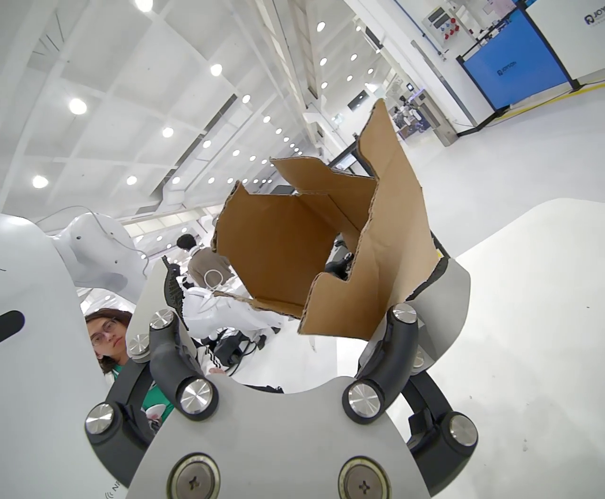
<question>Is it the case that the spot at pixel <384, 75> is closer to the camera than the spot at pixel <477, 47>? (Y/N)</question>
<answer>N</answer>
<question>Which one is farther, camera-wise: the spot at pixel <510, 34> or the spot at pixel <289, 30>?</question>
<answer>The spot at pixel <289, 30> lies farther out.</answer>
<question>Could you check if the spot at pixel <94, 90> is closer to the camera than 20ft? (Y/N)</question>
<answer>Y</answer>
<question>How far does the camera sit from the spot at pixel <497, 81>? (in feet)</question>
<answer>I'd say 9.0ft.</answer>
<question>What's the z-distance of the spot at pixel <57, 26> from the camera? (in feet)</question>
<answer>5.8ft, roughly.</answer>
